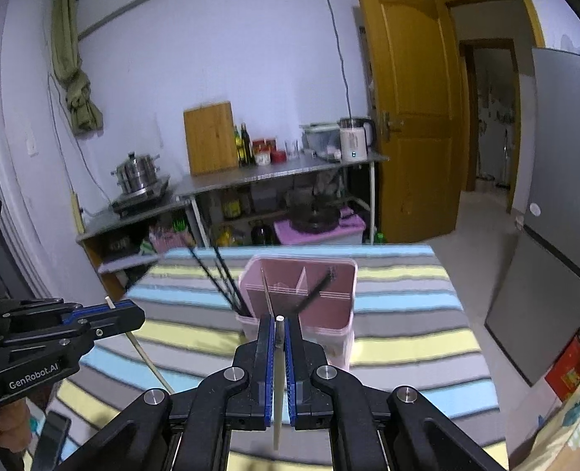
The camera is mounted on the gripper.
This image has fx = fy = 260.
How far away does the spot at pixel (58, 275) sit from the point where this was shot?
0.911 metres

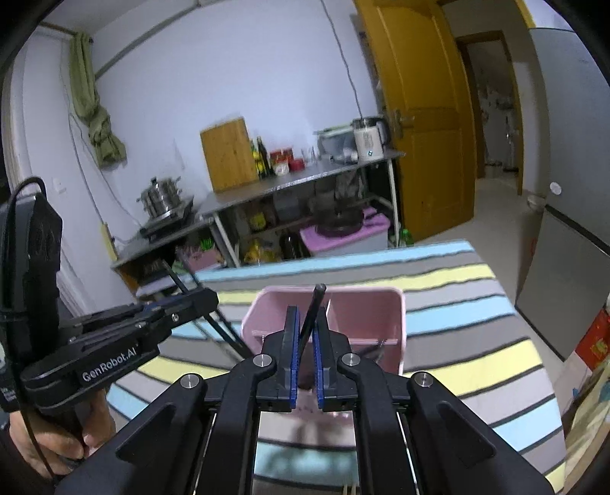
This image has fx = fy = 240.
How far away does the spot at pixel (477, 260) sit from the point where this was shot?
0.386 metres

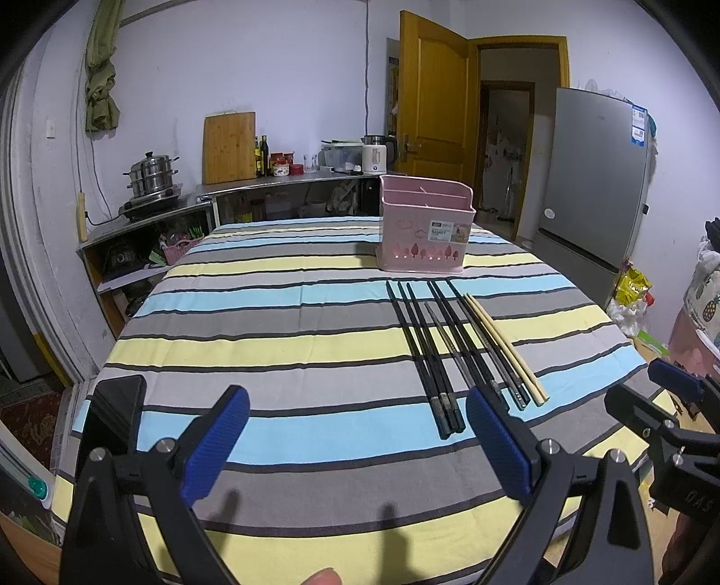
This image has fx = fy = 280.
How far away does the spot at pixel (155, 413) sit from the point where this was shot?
0.194 metres

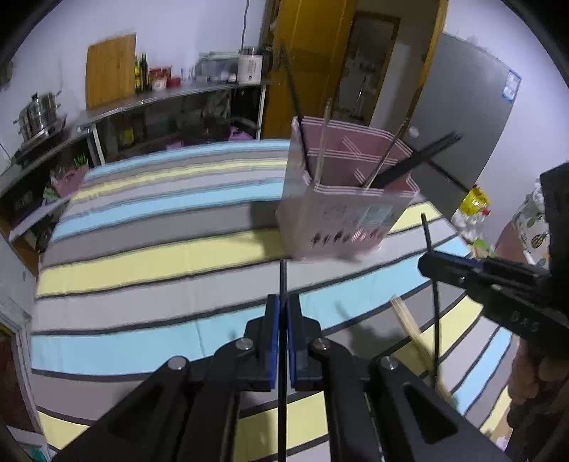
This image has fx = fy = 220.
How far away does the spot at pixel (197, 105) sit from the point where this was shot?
1.223 metres

